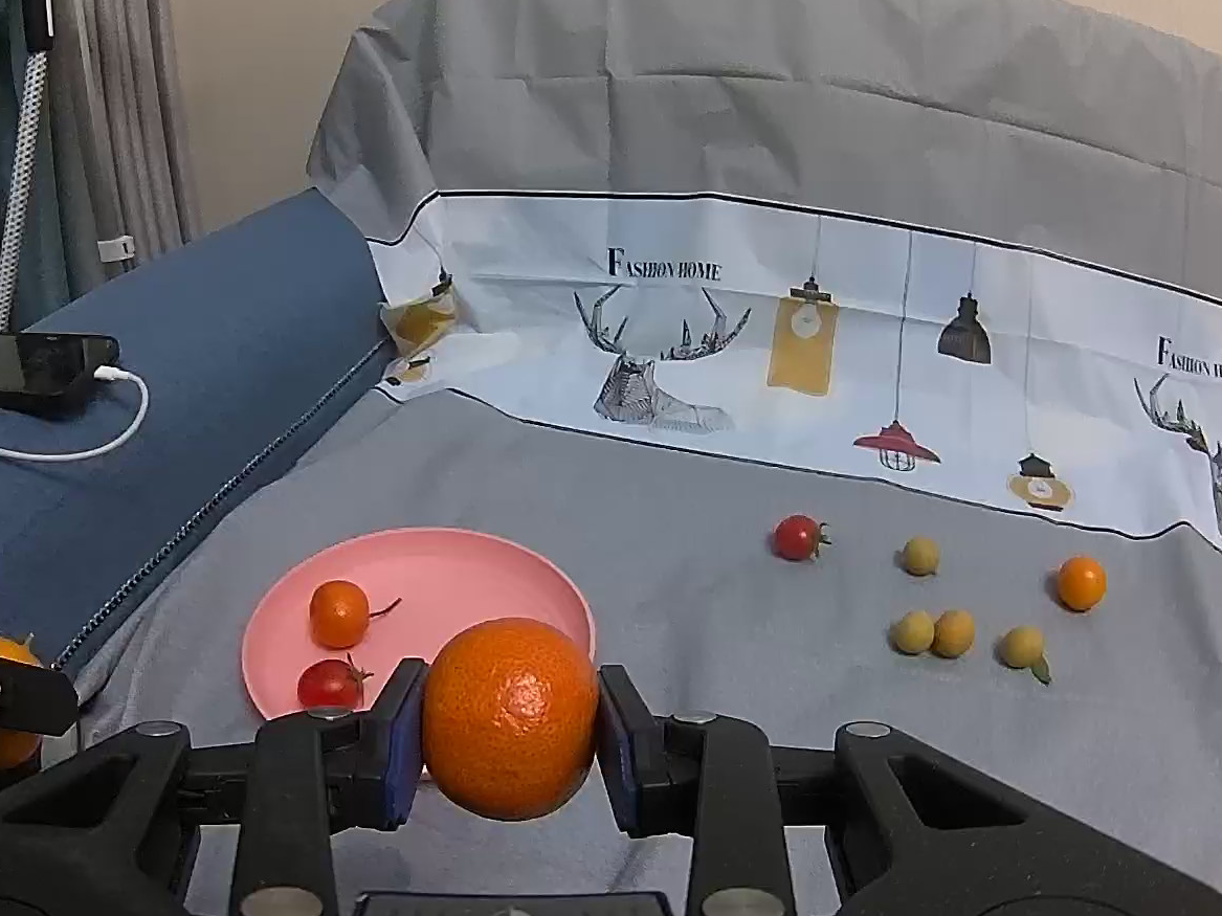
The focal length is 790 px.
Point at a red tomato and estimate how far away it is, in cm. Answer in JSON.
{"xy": [800, 537], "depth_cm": 51.8}
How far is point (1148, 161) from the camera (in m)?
0.56
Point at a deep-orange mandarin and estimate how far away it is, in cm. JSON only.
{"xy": [512, 718], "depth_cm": 11.9}
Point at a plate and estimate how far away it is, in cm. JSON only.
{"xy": [481, 577], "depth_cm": 50.5}
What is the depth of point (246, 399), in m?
0.56
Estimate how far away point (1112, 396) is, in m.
0.61
